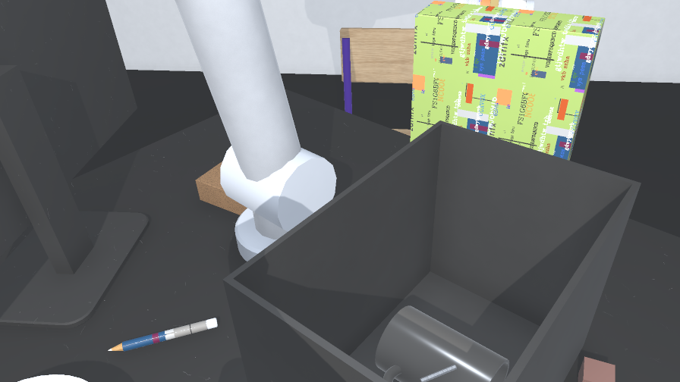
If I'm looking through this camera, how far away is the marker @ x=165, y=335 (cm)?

60.3 centimetres

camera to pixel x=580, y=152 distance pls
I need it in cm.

266.6 centimetres

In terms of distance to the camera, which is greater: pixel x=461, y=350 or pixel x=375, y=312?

pixel x=375, y=312

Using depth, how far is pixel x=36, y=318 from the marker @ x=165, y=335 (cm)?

17.0 centimetres

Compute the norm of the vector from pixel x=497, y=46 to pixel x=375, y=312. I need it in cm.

32.1 centimetres

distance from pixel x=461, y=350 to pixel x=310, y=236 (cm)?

18.7 centimetres

